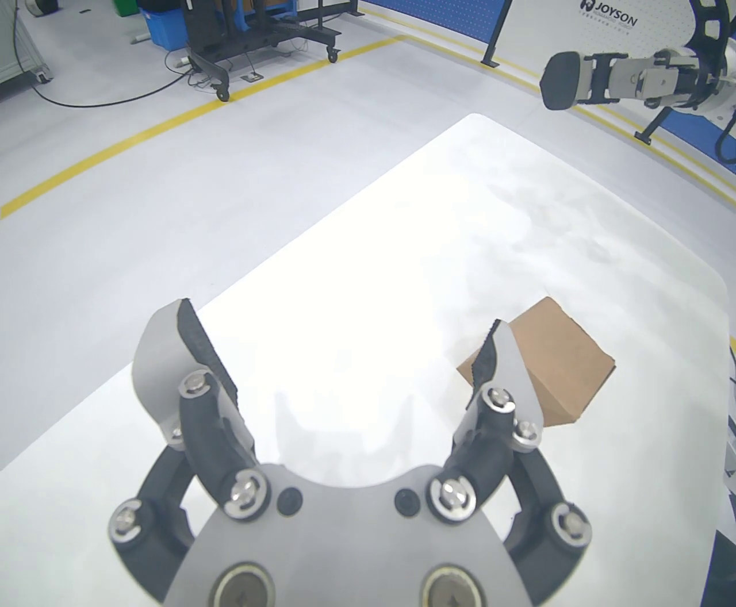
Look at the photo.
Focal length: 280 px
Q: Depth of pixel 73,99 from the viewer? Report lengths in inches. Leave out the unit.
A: 61.2
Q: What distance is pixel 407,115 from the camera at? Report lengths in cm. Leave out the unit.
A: 169.2
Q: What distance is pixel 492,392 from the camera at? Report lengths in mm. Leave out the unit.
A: 83
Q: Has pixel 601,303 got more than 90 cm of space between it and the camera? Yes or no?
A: no
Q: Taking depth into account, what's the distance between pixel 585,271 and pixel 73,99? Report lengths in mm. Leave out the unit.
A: 2742
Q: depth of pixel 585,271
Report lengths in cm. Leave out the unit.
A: 38.9
